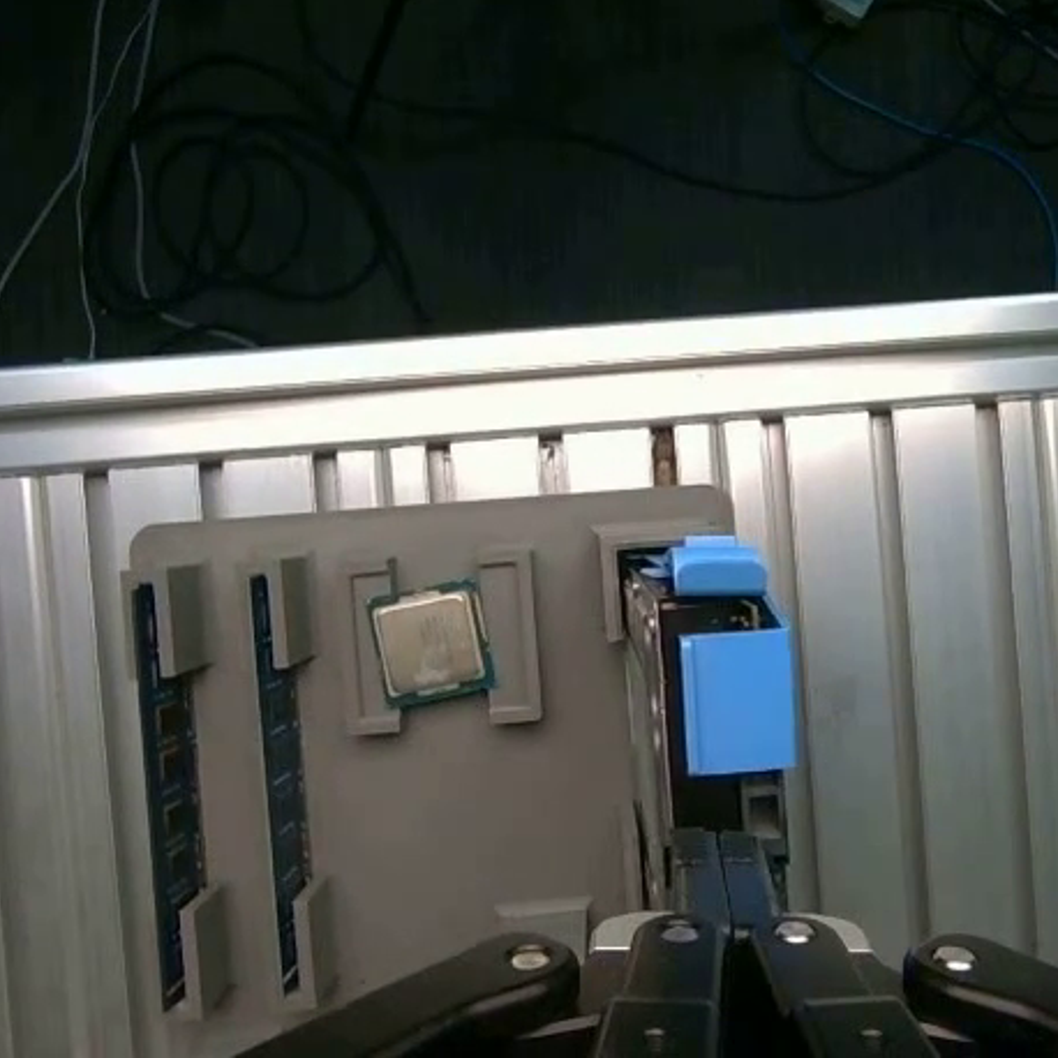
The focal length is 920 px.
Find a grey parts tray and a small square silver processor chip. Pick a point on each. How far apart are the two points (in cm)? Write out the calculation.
Grey parts tray: pixel (467, 816), depth ≈ 31.7 cm
Small square silver processor chip: pixel (426, 631), depth ≈ 30.4 cm
Offset across the image ≈ 6.7 cm
Depth offset = 31.7 - 30.4 = 1.3 cm
Total distance = sqrt(offset across the image^2 + depth offset^2) = sqrt(6.7^2 + 1.3^2) = 6.8 cm
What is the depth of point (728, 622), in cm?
17.1
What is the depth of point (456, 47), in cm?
113.4
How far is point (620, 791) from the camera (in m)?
0.32
